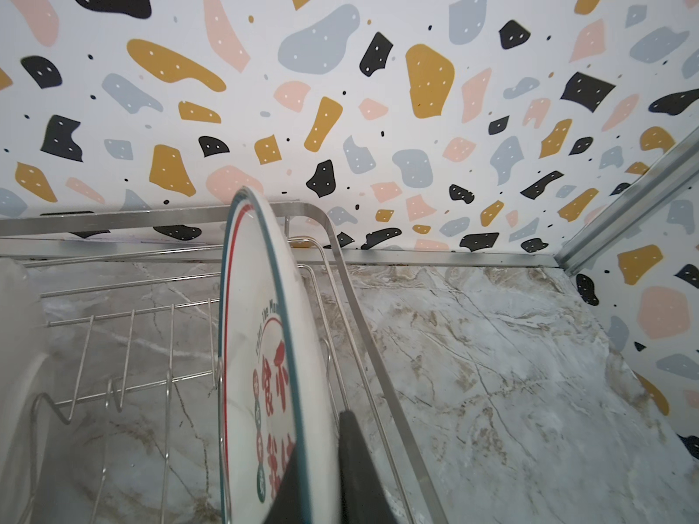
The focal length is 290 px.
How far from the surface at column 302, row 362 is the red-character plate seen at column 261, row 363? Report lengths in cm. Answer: about 9.9 cm
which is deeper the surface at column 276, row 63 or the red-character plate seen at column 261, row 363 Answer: the surface at column 276, row 63
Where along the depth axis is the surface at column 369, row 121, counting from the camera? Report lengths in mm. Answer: about 277 mm
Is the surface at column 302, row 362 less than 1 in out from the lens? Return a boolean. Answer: false
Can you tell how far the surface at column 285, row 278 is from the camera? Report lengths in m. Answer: about 0.077 m
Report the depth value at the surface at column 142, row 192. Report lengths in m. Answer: about 0.285 m
